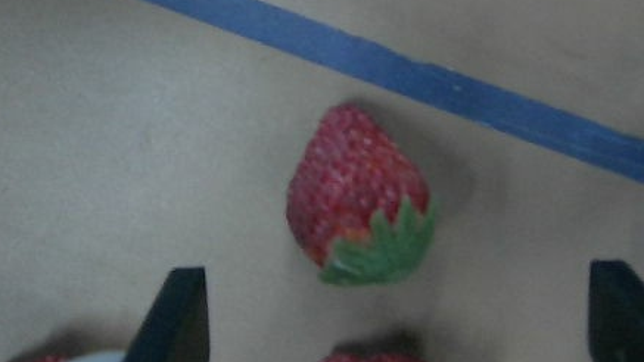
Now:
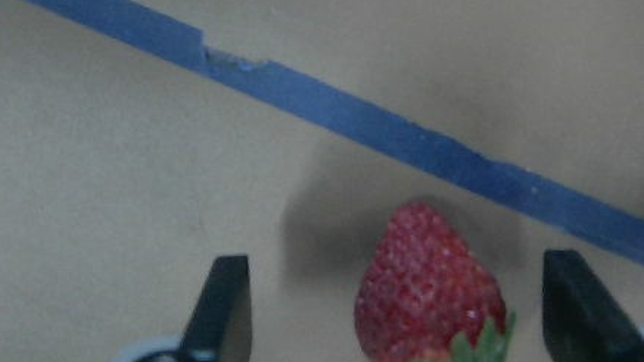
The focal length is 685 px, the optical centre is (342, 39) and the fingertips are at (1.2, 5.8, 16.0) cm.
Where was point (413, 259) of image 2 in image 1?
[336, 149]
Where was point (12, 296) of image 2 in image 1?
out of view
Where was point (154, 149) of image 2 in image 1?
[98, 71]
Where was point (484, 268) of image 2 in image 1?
[406, 157]
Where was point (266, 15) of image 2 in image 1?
out of view
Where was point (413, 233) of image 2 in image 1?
[338, 128]
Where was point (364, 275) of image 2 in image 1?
[295, 170]
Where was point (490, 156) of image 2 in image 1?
[413, 58]
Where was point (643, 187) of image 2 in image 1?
[561, 80]
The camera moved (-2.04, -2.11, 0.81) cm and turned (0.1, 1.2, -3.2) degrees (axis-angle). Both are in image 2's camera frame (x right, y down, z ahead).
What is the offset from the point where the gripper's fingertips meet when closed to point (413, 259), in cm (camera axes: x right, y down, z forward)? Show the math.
Match in image 1: (336, 149)
Lens distortion: small
With the camera's turn undone = (336, 149) rotated by (-0.1, -1.2, 3.2) degrees = (315, 149)
Shift in y = 149 - 259 = -110 px
Pixels from centre = 149 - 39 = 110 px
Depth = (focal length × move down - pixels from centre × move ahead) / shift = (685 × (-2.11) - 110 × 0.81) / (-110) = (-1445.35 - 89.1) / (-110) = -1534.45 / (-110) = 13.9 cm
Right of the camera = (x - centre x) × depth / focal length = (413 - 342) × 13.9 / 685 = 1.4 cm
Down from the camera = (y - centre y) × depth / focal length = (259 - 39) × 13.9 / 685 = 4.5 cm
Offset = (right, down, depth) - fingertips = (1.4, 4.5, 13.9) - (1.2, 5.8, 16.0) = (0.2, -1.3, -2.1) cm
Would the fingertips close on that exact spot? maybe
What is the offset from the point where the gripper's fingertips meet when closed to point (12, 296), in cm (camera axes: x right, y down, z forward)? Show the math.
Match in image 1: out of view, so can't triangulate
Estimated depth ≈ 16.7 cm
Right of the camera = (x - centre x) × depth / focal length = (12 - 342) × 16.7 / 685 = -8.0 cm
Down from the camera = (y - centre y) × depth / focal length = (296 - 39) × 16.7 / 685 = 6.3 cm
Offset = (right, down, depth) - fingertips = (-8.0, 6.3, 16.7) - (1.2, 5.8, 16.0) = (-9.2, 0.5, 0.7) cm
Would the fingertips close on that exact spot? no
